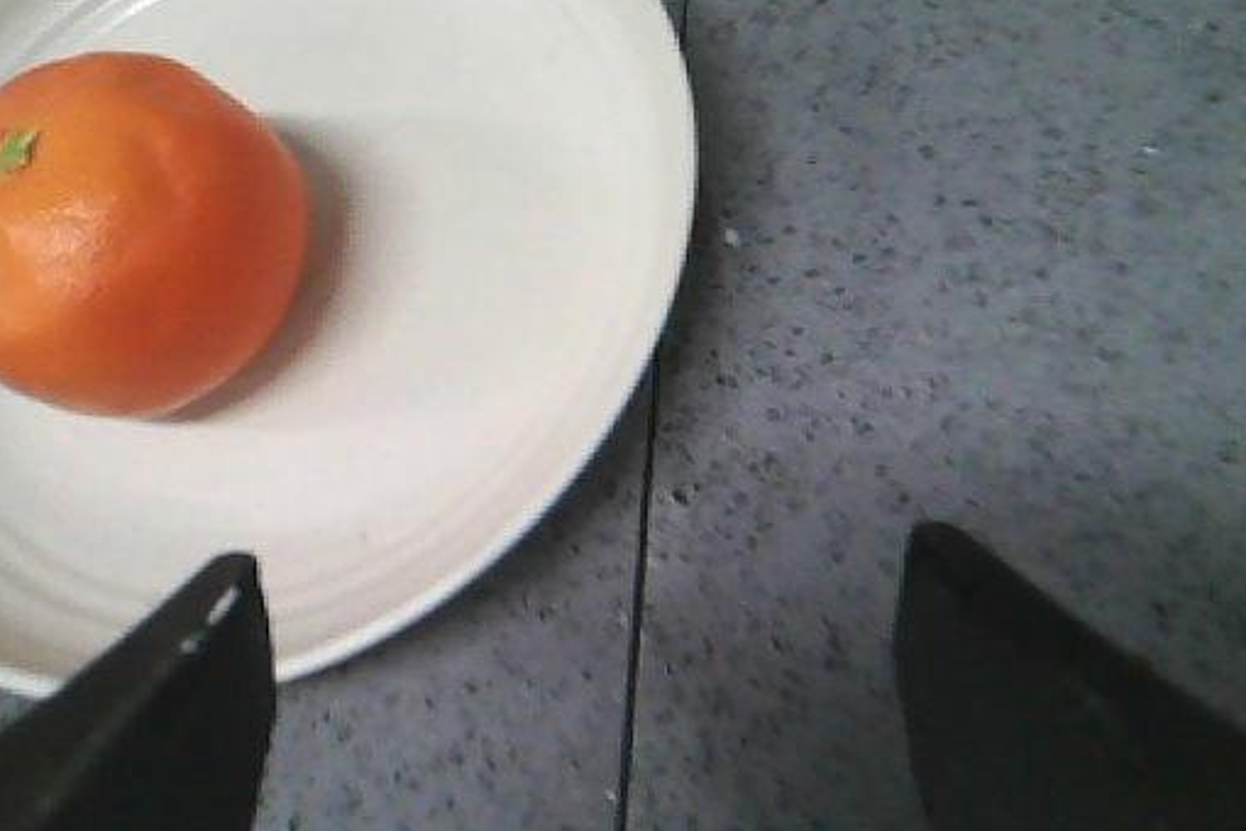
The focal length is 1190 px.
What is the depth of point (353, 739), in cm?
21.7
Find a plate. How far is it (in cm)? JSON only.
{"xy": [462, 179], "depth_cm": 26.3}
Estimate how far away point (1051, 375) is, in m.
0.219
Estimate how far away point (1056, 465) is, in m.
0.211
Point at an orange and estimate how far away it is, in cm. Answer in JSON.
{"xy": [108, 230], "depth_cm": 21.0}
